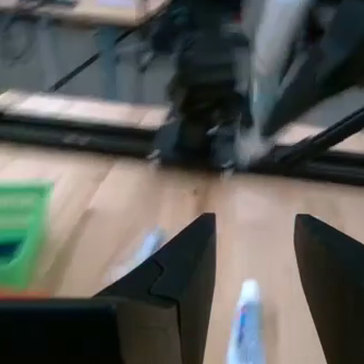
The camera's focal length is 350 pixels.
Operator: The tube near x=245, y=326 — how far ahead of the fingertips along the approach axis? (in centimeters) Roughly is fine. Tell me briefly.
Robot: For the fingertips to be even with the tube near x=245, y=326, the arm must advance 15cm.
